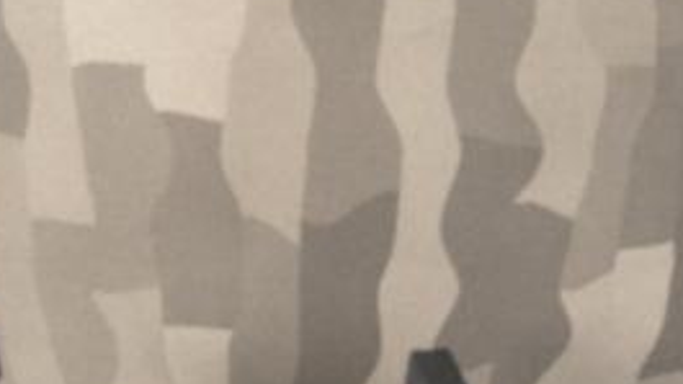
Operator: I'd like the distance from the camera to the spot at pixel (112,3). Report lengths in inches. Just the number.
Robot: 4.2
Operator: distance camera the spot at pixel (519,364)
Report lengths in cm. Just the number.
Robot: 13.8
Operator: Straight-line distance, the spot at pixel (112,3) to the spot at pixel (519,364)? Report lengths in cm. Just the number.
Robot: 12.8
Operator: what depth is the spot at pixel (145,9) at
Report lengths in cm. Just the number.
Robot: 10.7
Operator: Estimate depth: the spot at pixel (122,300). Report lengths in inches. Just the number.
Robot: 4.9
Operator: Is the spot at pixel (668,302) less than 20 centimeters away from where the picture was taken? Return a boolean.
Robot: True
